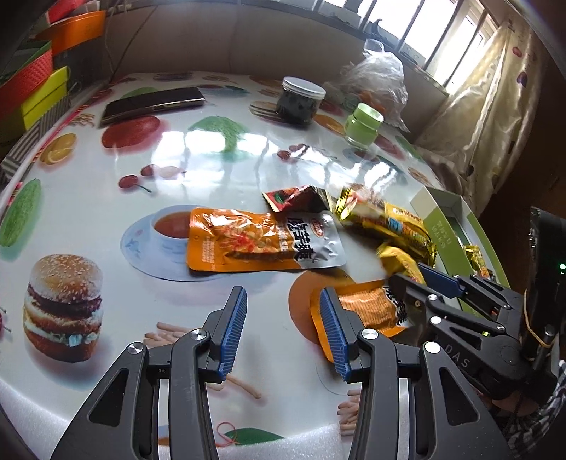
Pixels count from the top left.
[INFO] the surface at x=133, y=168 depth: 17.2 centimeters
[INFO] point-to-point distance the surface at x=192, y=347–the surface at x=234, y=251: 8.9 centimeters
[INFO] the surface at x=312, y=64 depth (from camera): 43.6 centimeters
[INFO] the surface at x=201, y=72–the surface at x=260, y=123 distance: 29.5 centimeters
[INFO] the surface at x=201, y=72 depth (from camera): 37.6 centimeters
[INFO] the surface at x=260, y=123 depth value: 27.6 centimeters
